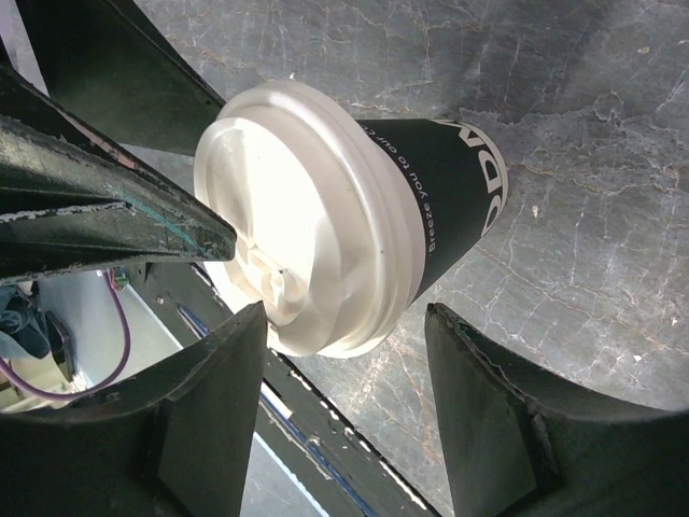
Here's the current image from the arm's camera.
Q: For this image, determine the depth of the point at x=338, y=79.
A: around 0.267 meters
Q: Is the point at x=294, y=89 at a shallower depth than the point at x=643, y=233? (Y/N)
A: Y
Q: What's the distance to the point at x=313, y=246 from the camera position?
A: around 0.130 meters
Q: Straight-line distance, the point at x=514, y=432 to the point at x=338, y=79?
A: around 0.238 meters
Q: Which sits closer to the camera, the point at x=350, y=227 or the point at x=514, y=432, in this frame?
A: the point at x=514, y=432
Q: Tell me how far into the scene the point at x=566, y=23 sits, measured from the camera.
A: around 0.184 meters
